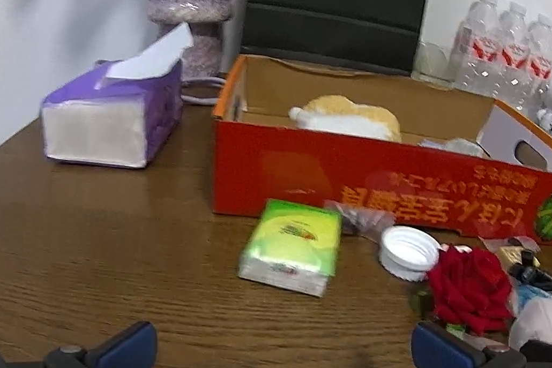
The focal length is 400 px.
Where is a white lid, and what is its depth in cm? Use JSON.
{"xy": [409, 252], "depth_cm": 24.7}
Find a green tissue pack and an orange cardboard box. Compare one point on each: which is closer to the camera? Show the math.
Green tissue pack: at (291, 246), depth: about 23.0 cm
Orange cardboard box: at (267, 177), depth: about 26.5 cm
Depths: 23.0 < 26.5
Answer: green tissue pack
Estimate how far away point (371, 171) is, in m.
0.263
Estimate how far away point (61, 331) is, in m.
0.181
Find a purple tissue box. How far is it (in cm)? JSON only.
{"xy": [111, 118], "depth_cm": 29.7}
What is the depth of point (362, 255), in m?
0.267
